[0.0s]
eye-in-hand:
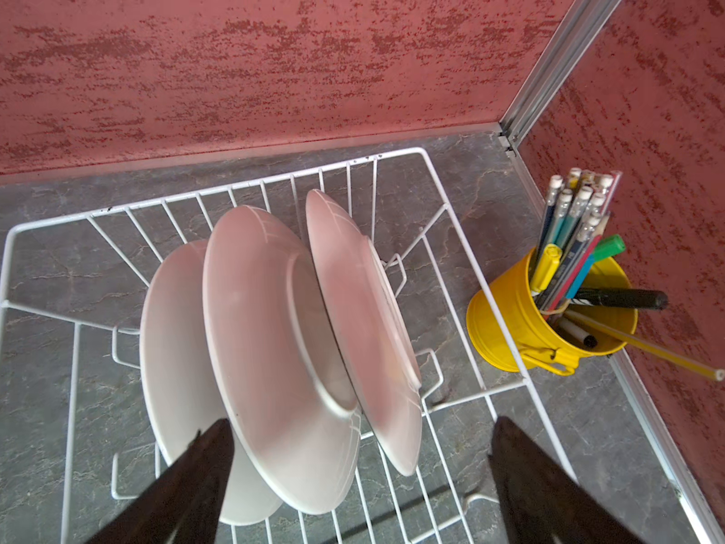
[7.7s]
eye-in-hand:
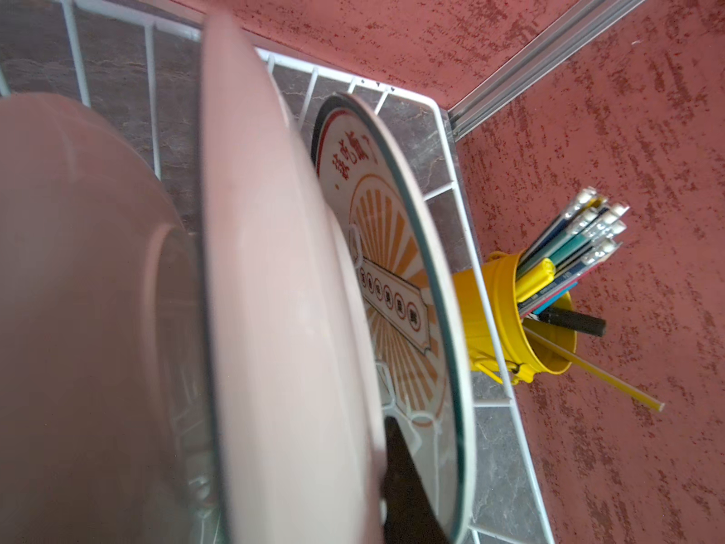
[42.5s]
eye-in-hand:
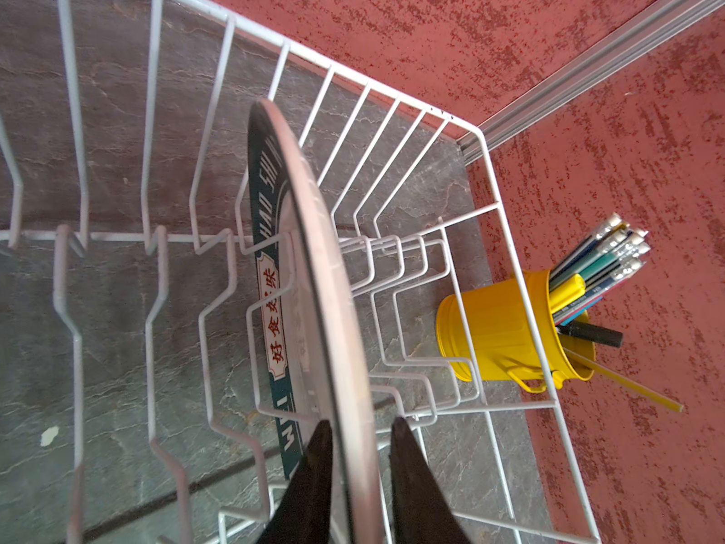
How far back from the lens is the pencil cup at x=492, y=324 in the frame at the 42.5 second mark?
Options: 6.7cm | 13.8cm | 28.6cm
28.6cm

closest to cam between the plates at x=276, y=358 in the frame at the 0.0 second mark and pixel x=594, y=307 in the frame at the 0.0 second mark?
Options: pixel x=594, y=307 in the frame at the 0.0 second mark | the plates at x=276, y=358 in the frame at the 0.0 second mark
the plates at x=276, y=358 in the frame at the 0.0 second mark

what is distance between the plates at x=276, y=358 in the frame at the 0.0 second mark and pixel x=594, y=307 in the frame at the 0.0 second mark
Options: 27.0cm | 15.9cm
27.0cm

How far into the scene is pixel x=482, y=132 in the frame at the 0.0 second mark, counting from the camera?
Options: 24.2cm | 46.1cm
46.1cm

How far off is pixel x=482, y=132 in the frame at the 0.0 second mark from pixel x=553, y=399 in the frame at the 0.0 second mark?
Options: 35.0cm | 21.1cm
35.0cm

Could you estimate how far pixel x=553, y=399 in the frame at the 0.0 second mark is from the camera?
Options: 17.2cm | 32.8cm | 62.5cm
32.8cm

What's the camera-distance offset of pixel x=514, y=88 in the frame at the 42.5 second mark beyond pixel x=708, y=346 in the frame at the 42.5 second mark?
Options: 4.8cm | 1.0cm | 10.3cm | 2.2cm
10.3cm

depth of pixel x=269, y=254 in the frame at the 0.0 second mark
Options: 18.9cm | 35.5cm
18.9cm

